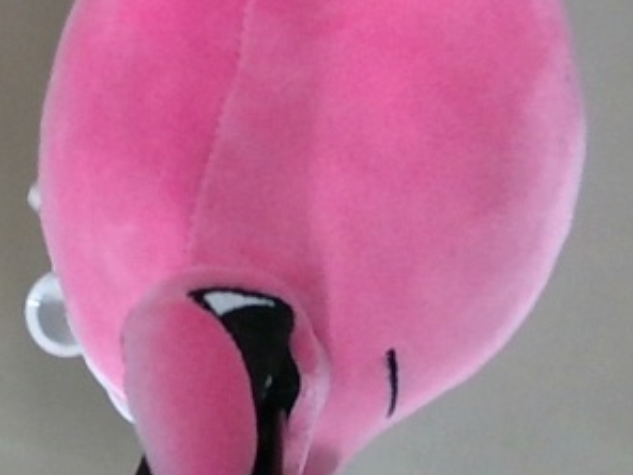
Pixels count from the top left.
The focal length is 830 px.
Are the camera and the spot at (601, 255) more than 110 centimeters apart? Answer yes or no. no
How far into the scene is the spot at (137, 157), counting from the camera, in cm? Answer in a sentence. The scene depth at the spot at (137, 157) is 15 centimeters.
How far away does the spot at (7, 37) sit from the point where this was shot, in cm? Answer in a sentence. Seen from the camera, the spot at (7, 37) lies at a depth of 56 centimeters.
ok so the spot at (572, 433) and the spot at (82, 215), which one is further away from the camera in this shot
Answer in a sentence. Of the spot at (572, 433) and the spot at (82, 215), the more remote from the camera is the spot at (572, 433).
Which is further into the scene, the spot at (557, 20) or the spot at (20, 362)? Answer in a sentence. Between the spot at (20, 362) and the spot at (557, 20), the one that lies farther from the camera is the spot at (20, 362).
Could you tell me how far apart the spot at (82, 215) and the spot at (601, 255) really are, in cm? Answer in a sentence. The 3D distance between the spot at (82, 215) and the spot at (601, 255) comes to 48 centimeters.
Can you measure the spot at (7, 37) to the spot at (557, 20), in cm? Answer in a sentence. Measured in 3D, the distance from the spot at (7, 37) to the spot at (557, 20) is 48 centimeters.
